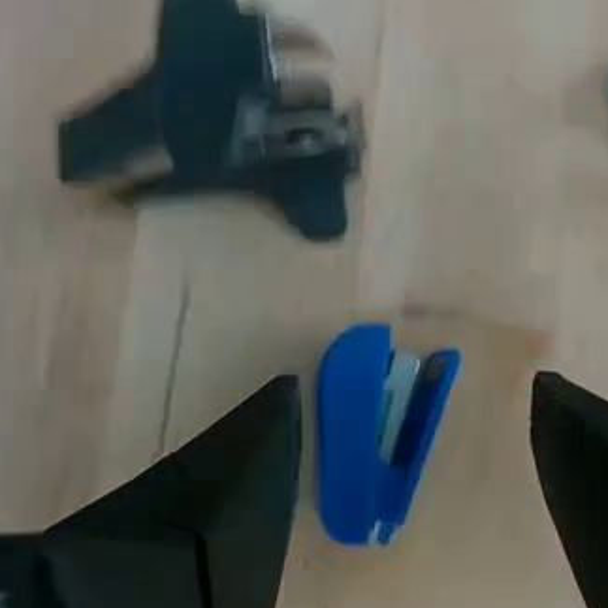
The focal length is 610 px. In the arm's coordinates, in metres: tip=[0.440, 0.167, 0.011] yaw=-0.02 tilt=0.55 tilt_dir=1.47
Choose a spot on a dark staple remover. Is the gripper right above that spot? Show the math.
Dark staple remover: pixel (226, 108)
Spot straight below the gripper: (427, 412)
Gap right in the picture ≈ -0.033 m
Gap up in the picture ≈ 0.044 m
Picture right, in the arm's axes = (cos(yaw), sin(yaw)) = (cos(-0.02), sin(-0.02)) = (1.000, -0.020)
Picture up, in the arm's axes = (-sin(yaw), cos(yaw)) = (0.020, 1.000)
Move = gap right × picture right + gap up × picture up = -0.033 × (1.000, -0.020) + 0.044 × (0.020, 1.000) = (-0.032, 0.045) m
Goal = tip + move = (0.440, 0.167) + (-0.032, 0.045) = (0.408, 0.212) m
Length of the move = √((-0.032)² + 0.045²) = 0.055 m
Lined up (within 0.02 m)? 0.055 ≥ 0.02, so no
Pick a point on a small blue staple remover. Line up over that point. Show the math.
Small blue staple remover: pixel (383, 435)
Spot straight below the gripper: (427, 412)
Gap right in the picture ≈ -0.008 m
Gap up in the picture ≈ -0.004 m
Picture right, in the arm's axes = (cos(yaw), sin(yaw)) = (cos(-0.02), sin(-0.02)) = (1.000, -0.020)
Picture up, in the arm's axes = (-sin(yaw), cos(yaw)) = (0.020, 1.000)
Move = gap right × picture right + gap up × picture up = -0.008 × (1.000, -0.020) + (-0.004) × (0.020, 1.000) = (-0.008, -0.004) m
Goal = tip + move = (0.440, 0.167) + (-0.008, -0.004) = (0.432, 0.163) m
Length of the move = √((-0.008)² + (-0.004)²) = 0.009 m
Already lined up (within 0.02 m)? 0.009 < 0.02, so yes
